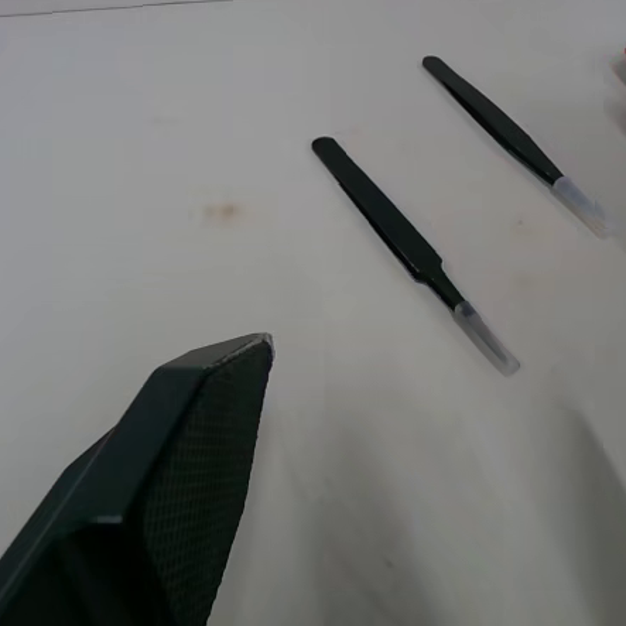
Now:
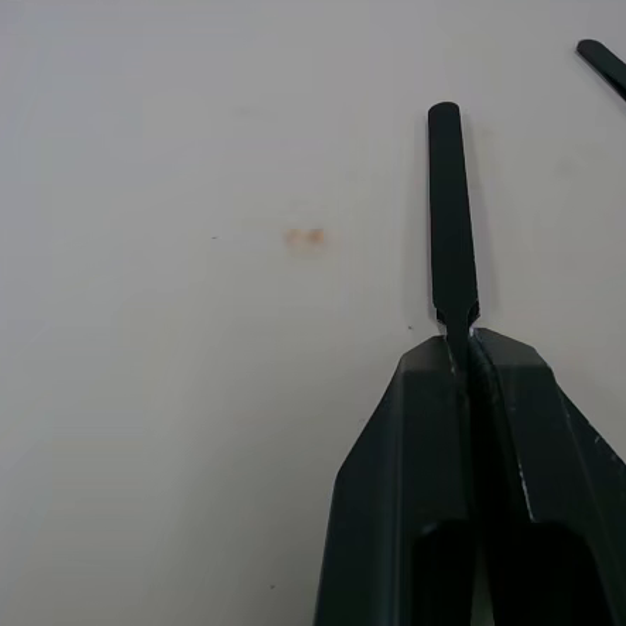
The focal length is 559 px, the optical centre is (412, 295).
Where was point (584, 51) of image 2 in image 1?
[427, 65]
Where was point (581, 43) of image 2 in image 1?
[425, 58]
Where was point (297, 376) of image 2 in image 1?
[226, 304]
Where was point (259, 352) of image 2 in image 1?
[196, 292]
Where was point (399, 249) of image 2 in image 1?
[292, 216]
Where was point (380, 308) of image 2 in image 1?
[281, 256]
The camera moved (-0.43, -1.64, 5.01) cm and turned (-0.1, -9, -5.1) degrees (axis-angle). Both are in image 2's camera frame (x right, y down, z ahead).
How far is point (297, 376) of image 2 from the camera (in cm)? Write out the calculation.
Match in image 1: (226, 304)
Lens distortion: small
With the camera's turn undone = (226, 304) rotated by (0.1, 9, 5.1) degrees = (319, 291)
Disparity in y = 291 - 376 = -85 px
Pixels from centre = 291 - 295 = -4 px
Depth = (focal length · move down - pixels from centre · move ahead) / disparity = (559 · (-1.64) - (-4) · 5.01) / (-85) = (-916.76 - (-20.04)) / (-85) = -896.72 / (-85) = 10.5 cm
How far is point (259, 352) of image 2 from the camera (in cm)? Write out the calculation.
Match in image 1: (196, 292)
Lens distortion: small
With the camera's turn undone = (196, 292) rotated by (0.1, 9, 5.1) degrees = (293, 277)
Disparity in y = 277 - 352 = -75 px
Pixels from centre = 277 - 295 = -18 px
Depth = (focal length · move down - pixels from centre · move ahead) / disparity = (559 · (-1.64) - (-18) · 5.01) / (-75) = (-916.76 - (-90.18)) / (-75) = -826.58 / (-75) = 11.0 cm
